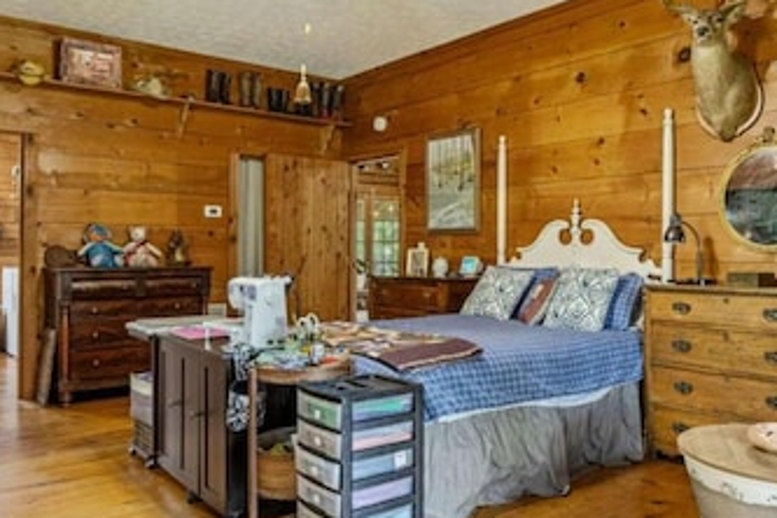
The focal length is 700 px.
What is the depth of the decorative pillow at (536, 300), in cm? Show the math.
Edge pixels: (546, 276), (525, 324)
Real span ≈ 31.5 cm
Apparent span = sqrt((546 - 525)^2 + (324 - 276)^2) = 52 px
Distance from the camera = focal length * real span / apparent span = 700 * 31.5 / 52 = 424.0 cm
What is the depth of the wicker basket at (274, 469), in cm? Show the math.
Edge pixels: (275, 429), (277, 501)
Real span ≈ 27.4 cm
Apparent span = sqrt((277 - 275)^2 + (501 - 429)^2) = 72 px
Distance from the camera = focal length * real span / apparent span = 700 * 27.4 / 72 = 266.4 cm
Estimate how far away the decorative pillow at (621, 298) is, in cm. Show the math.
Edge pixels: (633, 272), (617, 330)
Real span ≈ 33.2 cm
Apparent span = sqrt((633 - 617)^2 + (330 - 272)^2) = 60 px
Distance from the camera = focal length * real span / apparent span = 700 * 33.2 / 60 = 387.3 cm
